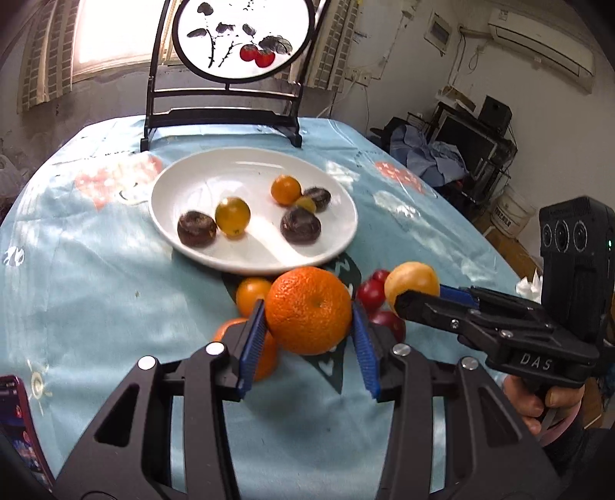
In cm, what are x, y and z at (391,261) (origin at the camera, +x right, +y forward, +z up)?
(10.8, 29.1, -2.2)

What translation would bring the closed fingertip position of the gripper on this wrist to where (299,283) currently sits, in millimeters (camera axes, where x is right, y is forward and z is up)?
(-4, -22, 16)

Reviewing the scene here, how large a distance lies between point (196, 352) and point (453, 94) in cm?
168.4

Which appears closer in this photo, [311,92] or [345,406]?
[345,406]

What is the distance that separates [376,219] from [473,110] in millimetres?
1514

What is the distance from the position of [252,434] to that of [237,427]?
0.01m

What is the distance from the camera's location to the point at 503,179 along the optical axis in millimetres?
1003

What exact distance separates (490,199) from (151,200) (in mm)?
1557

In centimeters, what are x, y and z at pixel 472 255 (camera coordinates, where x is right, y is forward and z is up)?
(30.5, 36.1, -2.1)

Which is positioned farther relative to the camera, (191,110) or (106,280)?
(191,110)

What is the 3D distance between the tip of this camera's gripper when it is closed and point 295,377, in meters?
0.07

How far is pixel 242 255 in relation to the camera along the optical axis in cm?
22.9

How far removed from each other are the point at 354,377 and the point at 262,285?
108mm

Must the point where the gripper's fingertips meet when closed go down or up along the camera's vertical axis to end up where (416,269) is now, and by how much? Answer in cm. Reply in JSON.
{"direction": "up", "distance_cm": 1.9}

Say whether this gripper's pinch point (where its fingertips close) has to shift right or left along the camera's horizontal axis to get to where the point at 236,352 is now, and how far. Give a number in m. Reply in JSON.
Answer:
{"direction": "left", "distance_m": 0.026}

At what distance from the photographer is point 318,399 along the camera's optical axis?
15.1 centimetres

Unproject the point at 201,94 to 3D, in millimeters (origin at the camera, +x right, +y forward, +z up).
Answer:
(-226, 392, 319)

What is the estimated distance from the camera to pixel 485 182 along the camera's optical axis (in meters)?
1.08

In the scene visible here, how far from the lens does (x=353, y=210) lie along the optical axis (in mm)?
293

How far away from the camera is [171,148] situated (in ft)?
1.18

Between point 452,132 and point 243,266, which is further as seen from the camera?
point 452,132

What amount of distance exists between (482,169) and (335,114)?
0.93 m

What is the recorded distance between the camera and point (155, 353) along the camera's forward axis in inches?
5.46

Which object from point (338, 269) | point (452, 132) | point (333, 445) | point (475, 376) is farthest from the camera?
point (452, 132)

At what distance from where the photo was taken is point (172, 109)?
386 millimetres

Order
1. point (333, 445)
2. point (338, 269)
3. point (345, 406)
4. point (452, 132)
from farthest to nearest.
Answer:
point (452, 132) → point (338, 269) → point (345, 406) → point (333, 445)

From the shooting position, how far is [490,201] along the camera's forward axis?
1.10 metres
